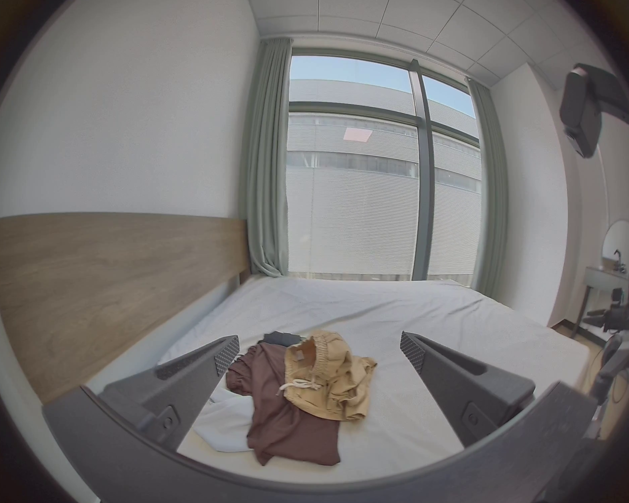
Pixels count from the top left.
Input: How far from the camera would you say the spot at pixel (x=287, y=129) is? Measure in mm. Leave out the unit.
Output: 1429
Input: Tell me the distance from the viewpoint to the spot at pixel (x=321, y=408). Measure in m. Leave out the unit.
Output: 0.336
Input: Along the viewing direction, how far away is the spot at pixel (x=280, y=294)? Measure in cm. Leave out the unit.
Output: 109.1
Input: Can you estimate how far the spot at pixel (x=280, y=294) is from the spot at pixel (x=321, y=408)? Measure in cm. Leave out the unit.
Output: 79.8
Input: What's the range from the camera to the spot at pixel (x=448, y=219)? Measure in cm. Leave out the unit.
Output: 146.8
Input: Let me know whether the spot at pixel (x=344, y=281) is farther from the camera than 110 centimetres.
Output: Yep.
